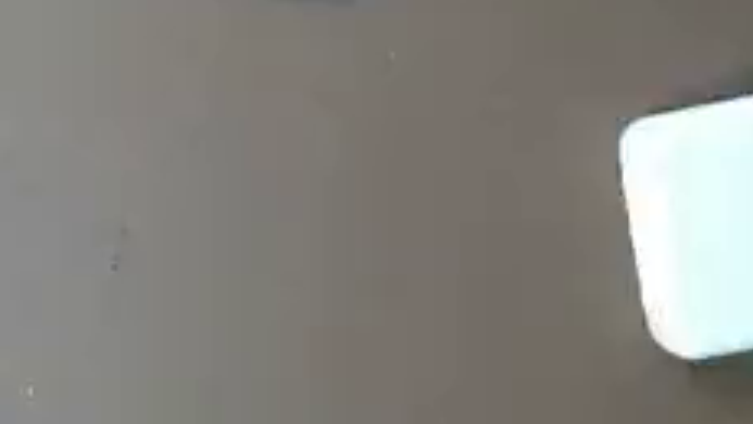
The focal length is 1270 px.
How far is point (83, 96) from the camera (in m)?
0.578
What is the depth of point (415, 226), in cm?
57.8
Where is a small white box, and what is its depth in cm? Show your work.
Location: (725, 207)
Edges: (704, 107), (750, 350)
Apparent size = √((750 − 704)² + (350 − 107)²) = 247 px
Real size ≈ 10.6 cm
Distance from the camera = focal length × real size ÷ apparent size = 1270 × 10.6 ÷ 247 = 54.5 cm
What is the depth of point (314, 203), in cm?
57.9
